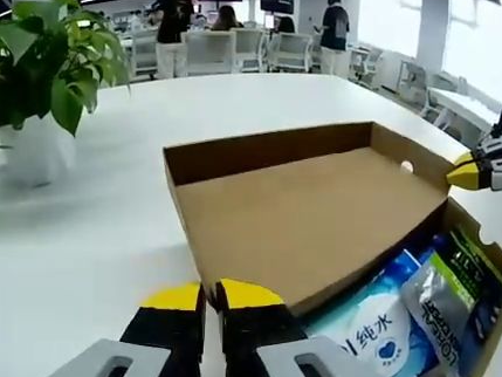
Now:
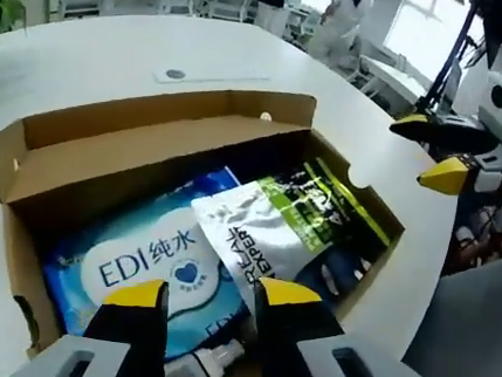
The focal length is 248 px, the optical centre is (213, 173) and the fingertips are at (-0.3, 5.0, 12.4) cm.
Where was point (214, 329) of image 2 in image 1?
out of view
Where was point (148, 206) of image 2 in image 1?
[350, 299]
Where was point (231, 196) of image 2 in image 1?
[418, 277]
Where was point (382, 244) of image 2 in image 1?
out of view
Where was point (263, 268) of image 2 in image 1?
[446, 331]
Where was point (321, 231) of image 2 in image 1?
[472, 290]
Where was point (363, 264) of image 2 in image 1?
[495, 310]
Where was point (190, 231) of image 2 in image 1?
[387, 313]
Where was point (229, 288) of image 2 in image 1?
[417, 354]
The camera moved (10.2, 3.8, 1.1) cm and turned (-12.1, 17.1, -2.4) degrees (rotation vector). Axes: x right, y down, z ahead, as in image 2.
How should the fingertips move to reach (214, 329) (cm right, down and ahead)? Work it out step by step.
Same point in image 1: out of view, so can't triangulate
Depth by eye ≈ 14.7 cm
Right of the camera ≈ 0.1 cm
Down from the camera ≈ 10.8 cm
Offset = (right, down, depth) - fingertips = (0.1, 10.8, 14.7) - (-0.3, 5.0, 12.4) = (0.4, 5.8, 2.3) cm
Is that point where the fingertips would close? no
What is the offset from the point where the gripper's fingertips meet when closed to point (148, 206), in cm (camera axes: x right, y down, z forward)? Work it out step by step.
Same point in image 1: (350, 299)
Lens distortion: too large to triangulate
Depth by eye ≈ 18.5 cm
Right of the camera ≈ -5.0 cm
Down from the camera ≈ 2.6 cm
Offset = (right, down, depth) - fingertips = (-5.0, 2.6, 18.5) - (-0.3, 5.0, 12.4) = (-4.7, -2.4, 6.1) cm
Is that point where the fingertips would close? no
